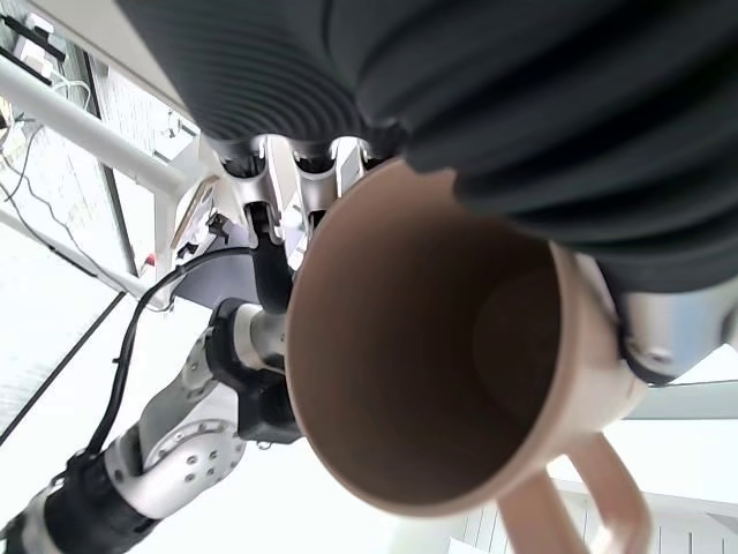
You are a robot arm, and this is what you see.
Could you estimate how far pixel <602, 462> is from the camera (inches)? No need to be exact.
around 4in
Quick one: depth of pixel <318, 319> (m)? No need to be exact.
around 0.11m
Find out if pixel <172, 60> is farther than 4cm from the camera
yep
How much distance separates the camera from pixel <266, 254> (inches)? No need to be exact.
around 6in
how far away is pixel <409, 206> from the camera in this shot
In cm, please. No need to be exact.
around 10cm
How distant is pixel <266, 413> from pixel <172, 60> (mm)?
around 155mm
